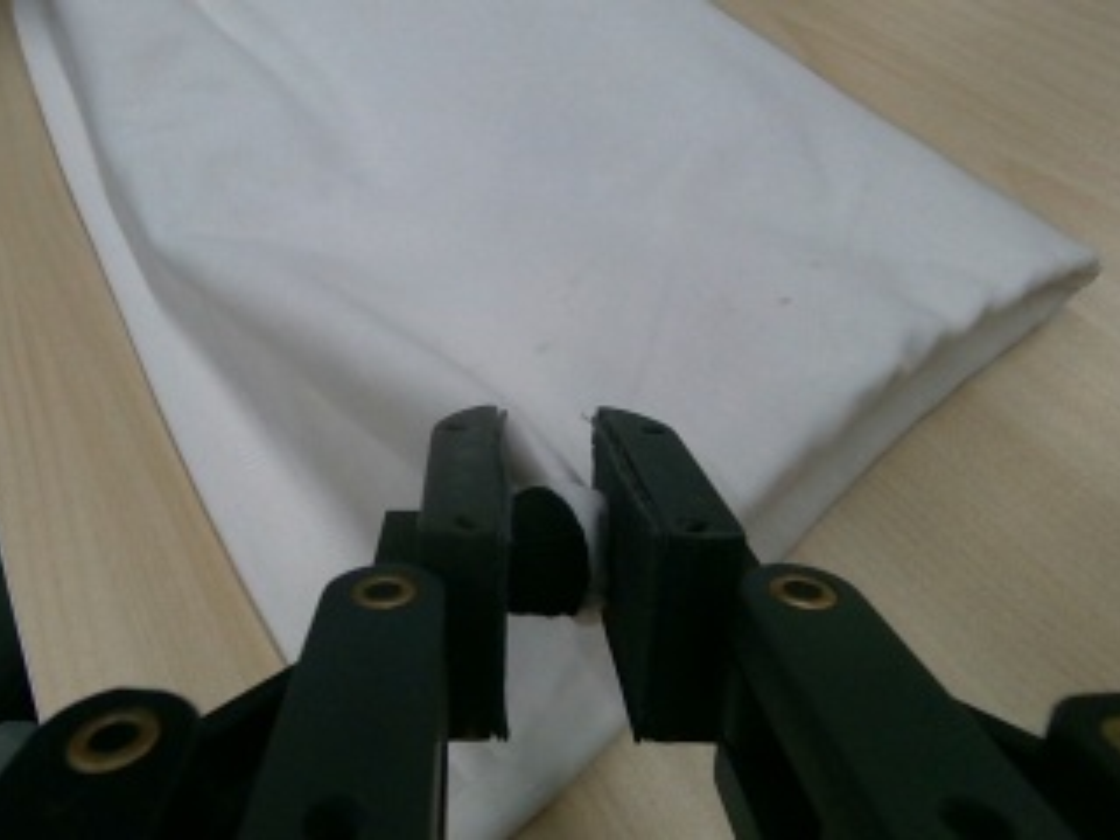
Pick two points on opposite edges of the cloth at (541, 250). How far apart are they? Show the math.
Physical size ≈ 20.7 cm
Edge pixels: (134, 333), (950, 167)
Size in pixels = √((950 − 134)² + (333 − 167)²) = 833 px
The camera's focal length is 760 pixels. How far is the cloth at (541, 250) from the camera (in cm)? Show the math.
Depth = focal length × physical size ÷ size in pixels = 760 × 20.7 ÷ 833 = 18.9 cm
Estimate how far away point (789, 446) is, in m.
0.14
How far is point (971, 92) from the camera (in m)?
0.21
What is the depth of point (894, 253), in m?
0.17
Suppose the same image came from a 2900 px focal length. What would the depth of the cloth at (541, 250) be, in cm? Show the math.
Depth = focal length × physical size ÷ size in pixels = 2900 × 20.7 ÷ 833 = 72.1 cm
